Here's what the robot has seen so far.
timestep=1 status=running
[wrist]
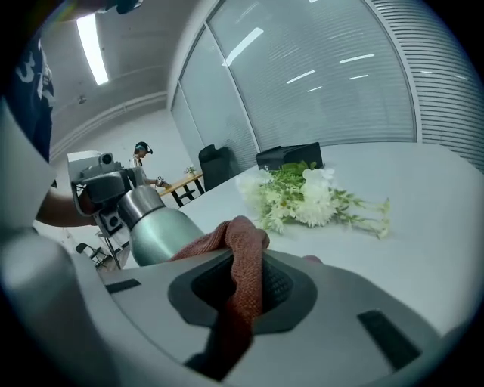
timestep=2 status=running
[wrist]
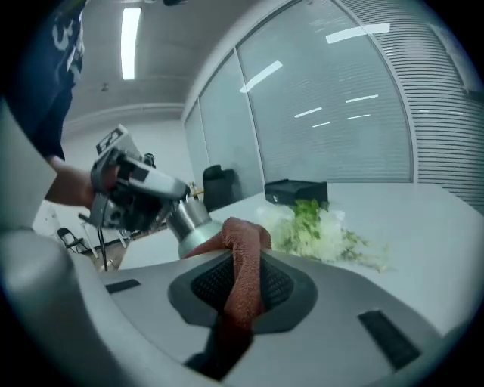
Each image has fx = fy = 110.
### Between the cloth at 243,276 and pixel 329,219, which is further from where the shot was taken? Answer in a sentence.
Looking at pixel 329,219 and the cloth at 243,276, the one further back is pixel 329,219.

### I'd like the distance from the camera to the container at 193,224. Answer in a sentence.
From the lens, the container at 193,224 is about 12.7 centimetres away.

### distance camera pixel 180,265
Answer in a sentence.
The z-distance from the camera to pixel 180,265 is 6.0 centimetres.

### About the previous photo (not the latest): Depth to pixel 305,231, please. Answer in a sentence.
Pixel 305,231 sits 15.0 centimetres from the camera.

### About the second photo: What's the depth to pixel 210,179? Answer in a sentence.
Pixel 210,179 lies at roughly 147.1 centimetres from the camera.

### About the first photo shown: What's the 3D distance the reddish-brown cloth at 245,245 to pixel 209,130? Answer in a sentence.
Measured in 3D, the distance from the reddish-brown cloth at 245,245 to pixel 209,130 is 165.6 centimetres.

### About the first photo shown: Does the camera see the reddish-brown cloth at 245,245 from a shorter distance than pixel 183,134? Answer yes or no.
yes

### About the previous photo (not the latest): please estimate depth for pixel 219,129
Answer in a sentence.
The range from the camera to pixel 219,129 is 125.6 centimetres.

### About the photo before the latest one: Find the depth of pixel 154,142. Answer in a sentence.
In camera coordinates, pixel 154,142 has a depth of 213.5 centimetres.

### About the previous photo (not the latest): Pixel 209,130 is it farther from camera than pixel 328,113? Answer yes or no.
yes

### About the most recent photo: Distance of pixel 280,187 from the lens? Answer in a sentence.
Judging by eye, pixel 280,187 is 46.3 centimetres from the camera.

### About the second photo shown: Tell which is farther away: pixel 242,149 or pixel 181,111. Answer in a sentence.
Comparing pixel 242,149 with pixel 181,111, the object at greater depth is pixel 181,111.

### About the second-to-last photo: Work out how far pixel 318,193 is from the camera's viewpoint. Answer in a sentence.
The distance between the lens and pixel 318,193 is 14.0 centimetres.

